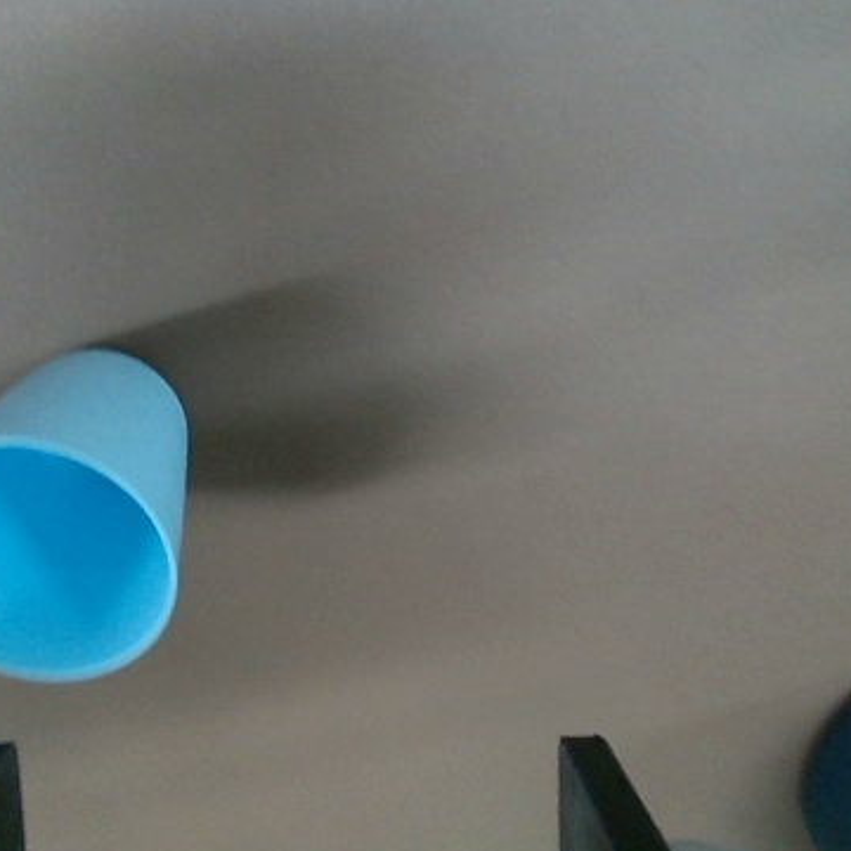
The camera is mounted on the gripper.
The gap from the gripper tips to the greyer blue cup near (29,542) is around 16 centimeters.
